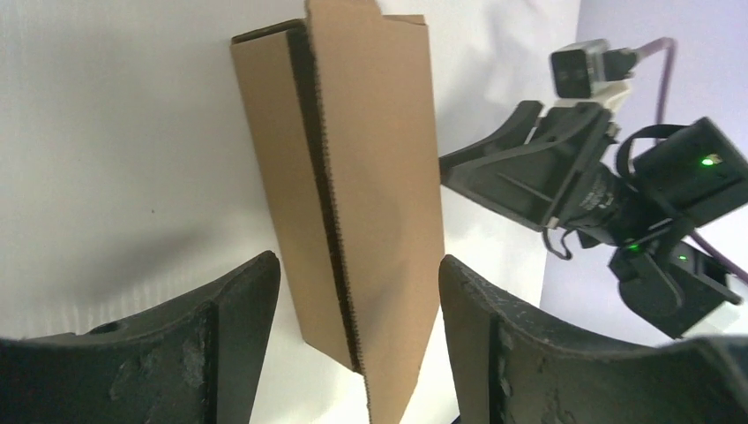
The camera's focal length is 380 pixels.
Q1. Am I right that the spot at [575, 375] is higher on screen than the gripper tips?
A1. No.

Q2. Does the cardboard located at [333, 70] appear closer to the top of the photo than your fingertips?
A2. Yes.

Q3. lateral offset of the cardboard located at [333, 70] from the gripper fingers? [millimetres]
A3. 8 mm left.

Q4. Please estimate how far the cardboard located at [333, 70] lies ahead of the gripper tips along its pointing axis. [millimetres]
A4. Roughly 42 mm.

